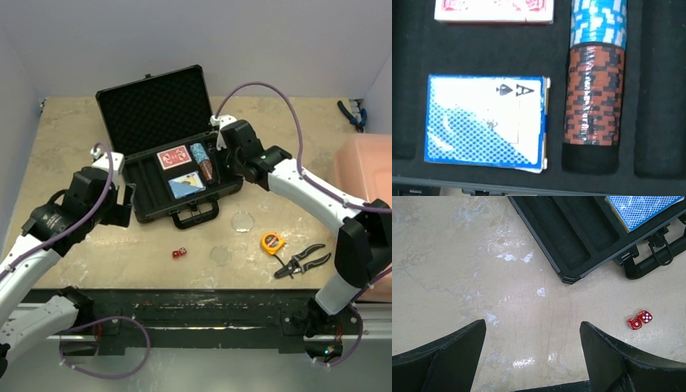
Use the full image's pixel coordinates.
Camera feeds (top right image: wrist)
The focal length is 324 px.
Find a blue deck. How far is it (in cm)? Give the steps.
Position in the image: (487, 131)
Edges: (426, 119), (545, 124)
Size in the image = sqrt((545 - 426)^2 + (124 - 119)^2) = 119 px
True size ≈ 9.0 cm
Distance from the camera = focal length * true size / size in the image = 324 * 9.0 / 119 = 24.5 cm
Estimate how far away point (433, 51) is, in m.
0.249
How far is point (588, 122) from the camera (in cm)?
21.7
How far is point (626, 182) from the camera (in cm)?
23.1
